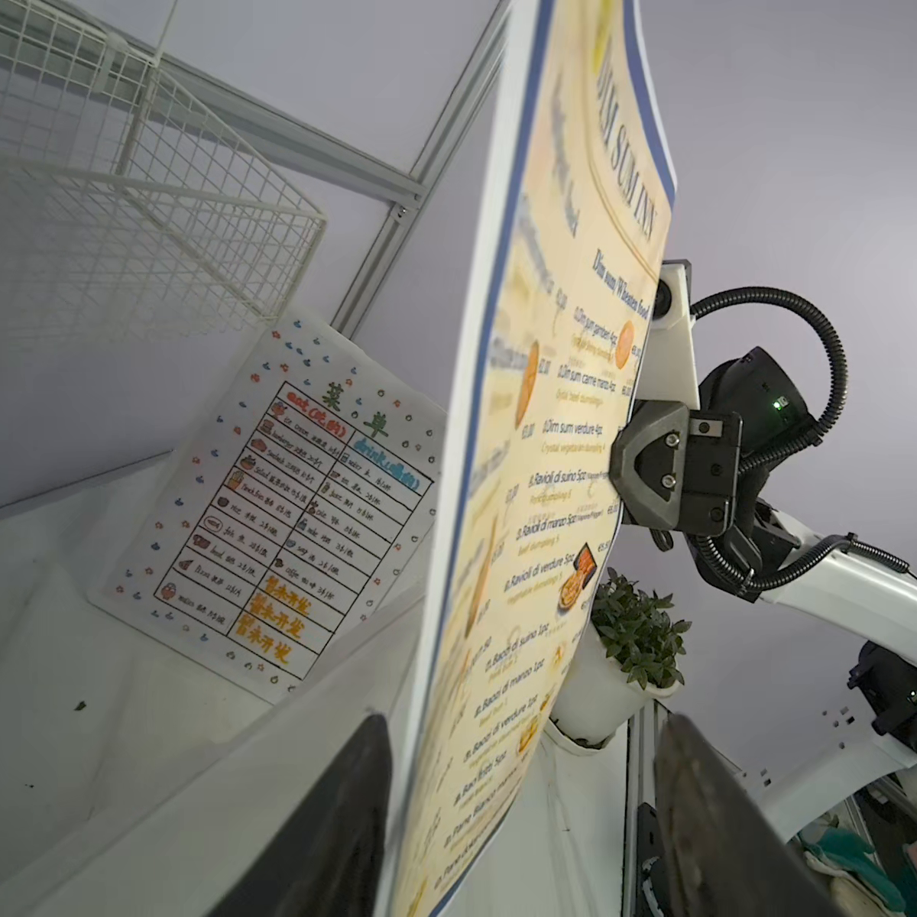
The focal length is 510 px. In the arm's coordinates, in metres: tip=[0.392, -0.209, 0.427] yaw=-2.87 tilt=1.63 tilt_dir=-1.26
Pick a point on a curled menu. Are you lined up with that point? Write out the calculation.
Curled menu: at (579, 173)
Spot straight below the gripper: (426, 864)
Offset right in the image ~ -0.045 m, ignoring height (the point only appears right of the landing spot because of the viewpoint)
Offset up in the image ~ 0.059 m
Image right, in the arm's axes = (cos(yaw), sin(yaw)) = (cos(-2.87), sin(-2.87)) = (-0.963, -0.268)
Image up, in the arm's axes = (-sin(yaw), cos(yaw)) = (0.268, -0.963)
Move = offset right * image right + offset up * image up = -0.045 * (-0.963, -0.268) + 0.059 * (0.268, -0.963) = (0.059, -0.045) m
Goal = tip + move = (0.392, -0.209) + (0.059, -0.045) = (0.451, -0.254) m
Distance to move = sqrt(0.059**2 + (-0.045)**2) = 0.074 m
Lined up (within 0.02 m)? 0.074 >= 0.02, so no
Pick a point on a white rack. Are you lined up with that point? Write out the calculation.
White rack: at (14, 138)
Spot straight below the gripper: (426, 864)
Offset right in the image ~ -0.319 m
Offset up in the image ~ 0.270 m
Image right, in the arm's axes = (cos(yaw), sin(yaw)) = (cos(-2.87), sin(-2.87)) = (-0.963, -0.268)
Image up, in the arm's axes = (-sin(yaw), cos(yaw)) = (0.268, -0.963)
Move = offset right * image right + offset up * image up = -0.319 * (-0.963, -0.268) + 0.270 * (0.268, -0.963) = (0.380, -0.175) m
Goal = tip + move = (0.392, -0.209) + (0.380, -0.175) = (0.772, -0.384) m
Distance to move = sqrt(0.380**2 + (-0.175)**2) = 0.418 m
Lined up (within 0.02 m)? 0.418 >= 0.02, so no
